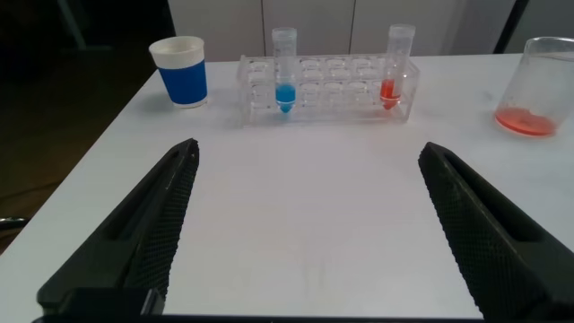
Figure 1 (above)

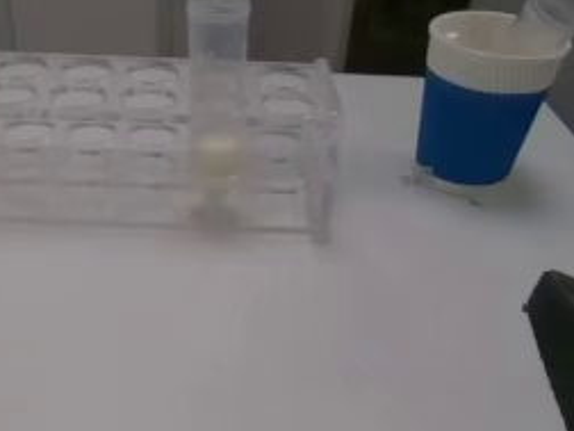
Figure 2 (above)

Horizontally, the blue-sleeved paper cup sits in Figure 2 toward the right.
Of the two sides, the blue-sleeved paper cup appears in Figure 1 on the left.
